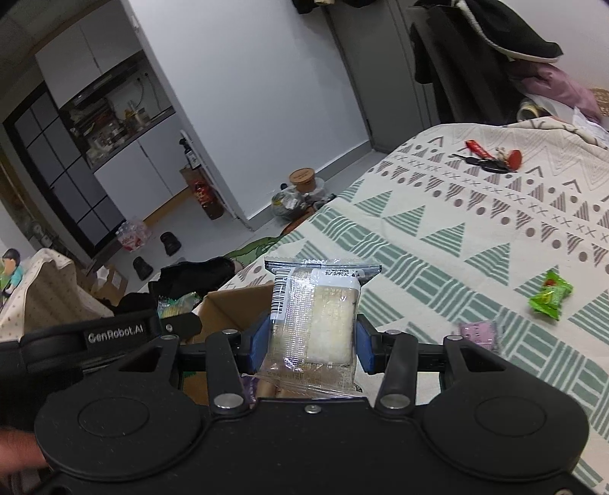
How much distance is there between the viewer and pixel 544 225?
1.035 feet

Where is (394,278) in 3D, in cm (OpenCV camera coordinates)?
(11.3, 3.8, 38.0)

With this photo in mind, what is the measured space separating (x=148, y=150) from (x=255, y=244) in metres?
1.51

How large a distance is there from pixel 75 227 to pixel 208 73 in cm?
240.4

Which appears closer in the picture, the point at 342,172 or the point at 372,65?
the point at 372,65

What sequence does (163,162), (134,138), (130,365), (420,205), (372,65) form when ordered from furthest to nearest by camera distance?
(163,162) → (134,138) → (372,65) → (420,205) → (130,365)

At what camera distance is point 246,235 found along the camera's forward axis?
1.52m

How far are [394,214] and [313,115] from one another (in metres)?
1.19

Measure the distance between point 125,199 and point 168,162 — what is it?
1.666ft

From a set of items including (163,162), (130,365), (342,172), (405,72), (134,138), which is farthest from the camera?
(163,162)

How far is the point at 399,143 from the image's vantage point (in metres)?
1.52

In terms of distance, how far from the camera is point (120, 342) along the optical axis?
11.3 centimetres

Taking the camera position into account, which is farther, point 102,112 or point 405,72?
point 102,112

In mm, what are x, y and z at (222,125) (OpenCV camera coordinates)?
(-428, -594, 1216)

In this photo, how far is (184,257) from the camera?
161.3 cm

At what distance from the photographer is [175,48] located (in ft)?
3.02

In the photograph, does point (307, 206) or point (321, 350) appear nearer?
point (321, 350)

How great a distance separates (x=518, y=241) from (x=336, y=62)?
1486mm

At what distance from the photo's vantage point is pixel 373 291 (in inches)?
14.90

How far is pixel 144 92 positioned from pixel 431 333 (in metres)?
3.06

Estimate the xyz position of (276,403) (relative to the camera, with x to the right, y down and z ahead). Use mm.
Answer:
(-8, 34, 57)

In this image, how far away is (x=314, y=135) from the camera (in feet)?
4.89

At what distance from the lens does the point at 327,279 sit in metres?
0.14
